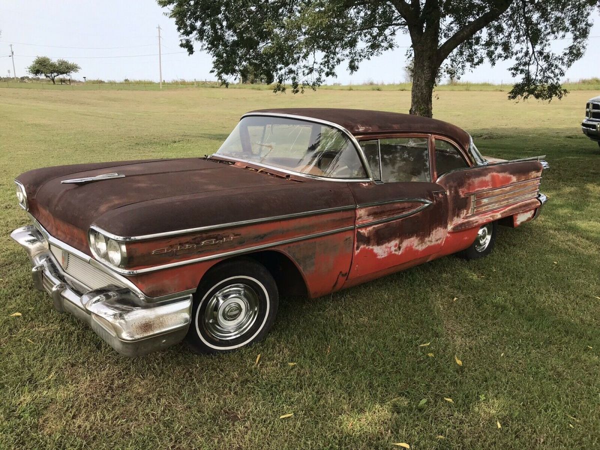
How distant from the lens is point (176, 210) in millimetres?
2307

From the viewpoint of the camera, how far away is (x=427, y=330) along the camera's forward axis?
3137 mm

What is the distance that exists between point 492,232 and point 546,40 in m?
8.59

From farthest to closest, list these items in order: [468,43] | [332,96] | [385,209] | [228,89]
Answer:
[228,89], [332,96], [468,43], [385,209]

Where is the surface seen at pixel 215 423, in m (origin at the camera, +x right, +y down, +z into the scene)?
(-0.44, 1.04, 2.23)

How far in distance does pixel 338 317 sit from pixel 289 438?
1.20 meters

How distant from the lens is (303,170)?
126 inches

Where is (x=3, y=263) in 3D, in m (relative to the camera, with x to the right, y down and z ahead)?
(-2.77, 0.36, 3.97)

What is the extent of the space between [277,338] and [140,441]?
3.58 feet

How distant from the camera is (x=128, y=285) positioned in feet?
7.44

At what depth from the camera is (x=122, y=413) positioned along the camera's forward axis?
7.41ft

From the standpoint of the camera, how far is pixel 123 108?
94.6 ft

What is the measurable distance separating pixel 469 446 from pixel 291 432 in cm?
91

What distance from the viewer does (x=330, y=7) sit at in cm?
825

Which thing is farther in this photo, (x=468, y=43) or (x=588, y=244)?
(x=468, y=43)

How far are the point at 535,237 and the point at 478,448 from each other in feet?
12.2

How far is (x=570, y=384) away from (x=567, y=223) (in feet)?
12.4

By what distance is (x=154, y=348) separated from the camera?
2.34 metres

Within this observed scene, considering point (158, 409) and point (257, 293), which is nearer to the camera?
point (158, 409)

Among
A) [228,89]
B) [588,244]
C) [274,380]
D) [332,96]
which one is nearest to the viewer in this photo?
[274,380]

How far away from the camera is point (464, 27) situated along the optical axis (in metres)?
9.72

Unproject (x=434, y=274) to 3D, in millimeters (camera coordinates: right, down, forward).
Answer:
(1288, 476, 4062)

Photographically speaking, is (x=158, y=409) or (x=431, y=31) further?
(x=431, y=31)
